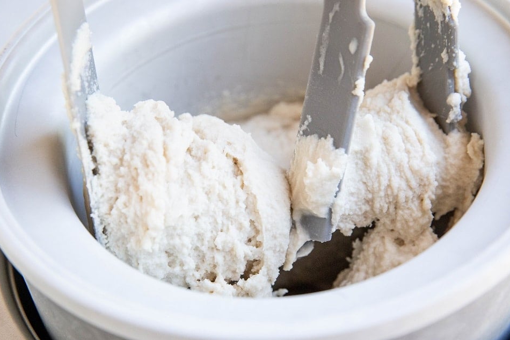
the point at (53, 256) / the vanilla ice cream near (268, 181) distance = 2.9in
the point at (330, 174) / the point at (400, 30) distance = 2.7in
camera depth of the vanilla ice cream = 11.2in
depth reading for the point at (53, 256) = 9.6in
lens-to-point at (141, 237) distance = 10.2in
the point at (400, 30) depth value = 12.3in
